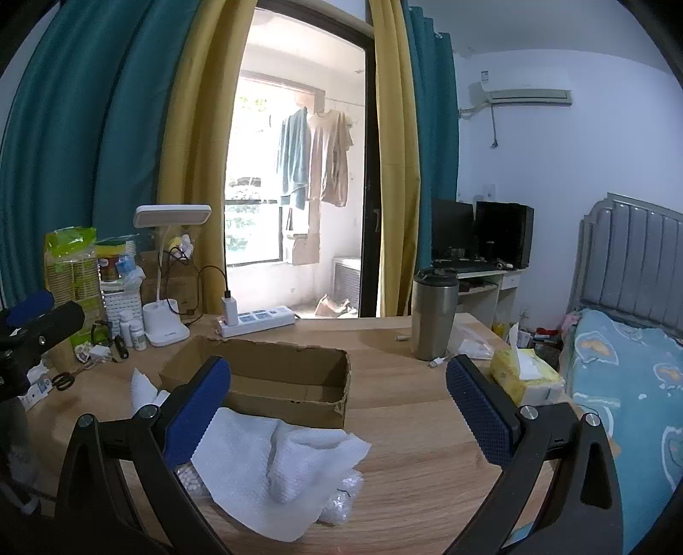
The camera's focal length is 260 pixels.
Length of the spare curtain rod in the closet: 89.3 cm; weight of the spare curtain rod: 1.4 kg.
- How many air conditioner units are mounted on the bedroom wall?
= Just one.
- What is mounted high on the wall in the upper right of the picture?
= It is an air conditioner.
- So how far away from us is the power strip near (256, 320) in this picture? Use centimetres.
= 59.1
- Which one's further back, the yellow tissue pack near (527, 385) or the steel tumbler near (433, 312)?
= steel tumbler
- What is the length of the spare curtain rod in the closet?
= The spare curtain rod is 89.3 cm long.
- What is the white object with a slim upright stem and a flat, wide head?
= It is a desk lamp.
